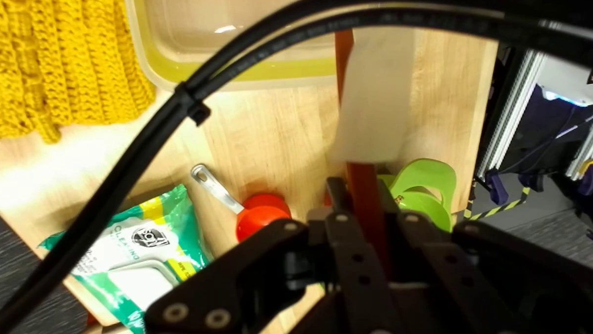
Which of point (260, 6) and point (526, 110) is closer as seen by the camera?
point (260, 6)

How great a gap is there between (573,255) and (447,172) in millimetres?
3916

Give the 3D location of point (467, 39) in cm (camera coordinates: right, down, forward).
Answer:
(19.6, -14.6, 41.5)

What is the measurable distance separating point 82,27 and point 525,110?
0.80 metres

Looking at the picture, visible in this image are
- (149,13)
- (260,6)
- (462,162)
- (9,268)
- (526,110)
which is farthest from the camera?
(9,268)

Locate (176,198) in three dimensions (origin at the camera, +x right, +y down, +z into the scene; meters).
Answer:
(-0.135, 0.035, 0.402)

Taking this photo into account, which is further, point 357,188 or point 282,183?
point 282,183

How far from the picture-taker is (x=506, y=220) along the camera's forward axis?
9.257ft

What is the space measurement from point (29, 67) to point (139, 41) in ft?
0.33

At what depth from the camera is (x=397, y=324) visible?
0.240 ft

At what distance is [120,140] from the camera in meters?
0.38

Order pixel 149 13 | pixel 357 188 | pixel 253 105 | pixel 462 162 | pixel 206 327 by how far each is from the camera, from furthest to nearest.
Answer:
pixel 462 162, pixel 253 105, pixel 149 13, pixel 357 188, pixel 206 327

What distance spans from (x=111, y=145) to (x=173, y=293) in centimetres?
33.7

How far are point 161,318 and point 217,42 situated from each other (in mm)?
308

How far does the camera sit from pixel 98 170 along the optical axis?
15.38 inches

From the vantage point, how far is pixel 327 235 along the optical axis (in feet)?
0.39

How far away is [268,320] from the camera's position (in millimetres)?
111

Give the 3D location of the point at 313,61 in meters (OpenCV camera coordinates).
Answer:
(0.017, -0.108, 0.370)

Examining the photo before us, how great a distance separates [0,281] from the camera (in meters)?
1.65

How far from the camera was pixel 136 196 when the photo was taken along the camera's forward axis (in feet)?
1.38

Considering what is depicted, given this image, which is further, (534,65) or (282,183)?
(534,65)

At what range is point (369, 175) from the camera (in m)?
0.14

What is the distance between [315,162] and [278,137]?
2.52 inches
